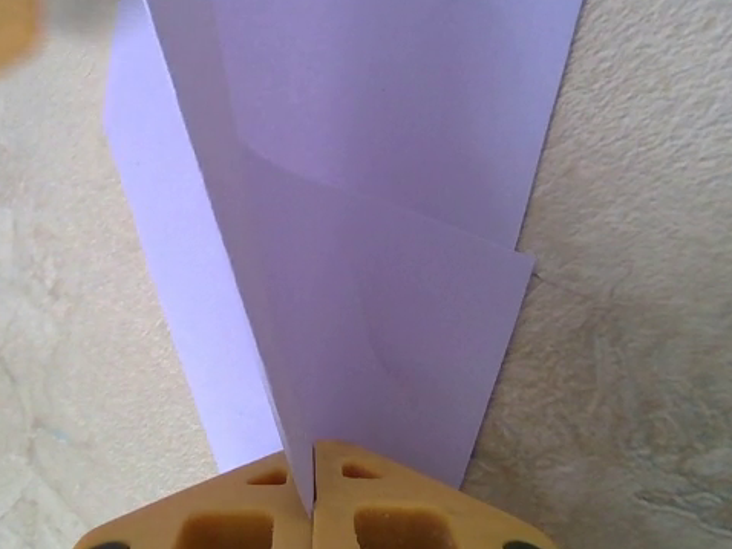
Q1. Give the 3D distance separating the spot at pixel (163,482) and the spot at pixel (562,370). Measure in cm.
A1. Approx. 9.6 centimeters.

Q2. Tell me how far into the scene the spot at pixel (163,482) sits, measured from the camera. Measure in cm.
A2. Approx. 13.4 centimeters.

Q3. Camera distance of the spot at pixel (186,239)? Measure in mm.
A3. Approx. 120 millimeters.

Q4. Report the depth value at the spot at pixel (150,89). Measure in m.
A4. Approx. 0.121 meters.

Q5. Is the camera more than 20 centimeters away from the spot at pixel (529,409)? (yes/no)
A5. No.

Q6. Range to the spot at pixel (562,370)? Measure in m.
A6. Approx. 0.080 meters.

